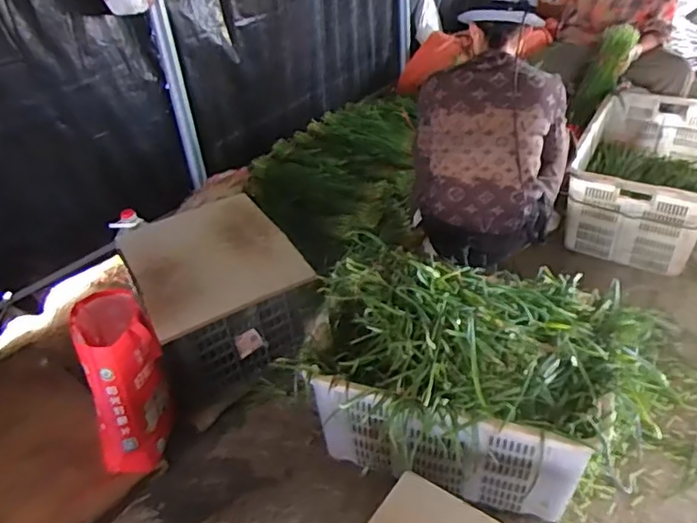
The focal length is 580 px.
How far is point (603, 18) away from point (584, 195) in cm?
79.9

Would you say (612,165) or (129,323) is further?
(612,165)

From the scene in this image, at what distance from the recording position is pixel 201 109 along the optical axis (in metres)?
2.085

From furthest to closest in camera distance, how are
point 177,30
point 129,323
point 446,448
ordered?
point 177,30 > point 129,323 > point 446,448

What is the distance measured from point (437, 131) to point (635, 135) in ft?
3.764

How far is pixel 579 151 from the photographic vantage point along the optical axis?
1.917m

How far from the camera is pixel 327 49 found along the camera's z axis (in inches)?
96.18

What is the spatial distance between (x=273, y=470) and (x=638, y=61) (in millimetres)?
1980

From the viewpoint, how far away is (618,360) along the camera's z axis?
4.065 feet

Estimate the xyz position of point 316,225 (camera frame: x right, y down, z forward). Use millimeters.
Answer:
(-116, -128, 2100)

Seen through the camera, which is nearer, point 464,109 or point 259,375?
point 464,109

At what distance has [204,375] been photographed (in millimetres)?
1564

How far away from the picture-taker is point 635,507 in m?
1.381

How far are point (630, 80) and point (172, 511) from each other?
2.173 m

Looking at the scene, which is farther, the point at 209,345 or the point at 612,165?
the point at 612,165

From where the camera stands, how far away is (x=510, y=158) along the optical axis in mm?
1494

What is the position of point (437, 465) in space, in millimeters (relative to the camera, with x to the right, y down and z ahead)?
(181, 415, 1191)

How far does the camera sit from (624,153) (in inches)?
83.56

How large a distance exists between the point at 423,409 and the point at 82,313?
83.5cm

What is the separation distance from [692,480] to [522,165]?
2.809ft

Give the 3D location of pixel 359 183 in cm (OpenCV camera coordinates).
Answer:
(3.8, -26.8, 202.2)

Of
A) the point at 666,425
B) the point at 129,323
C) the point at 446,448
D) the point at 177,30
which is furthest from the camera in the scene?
the point at 177,30

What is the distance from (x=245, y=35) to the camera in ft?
6.863
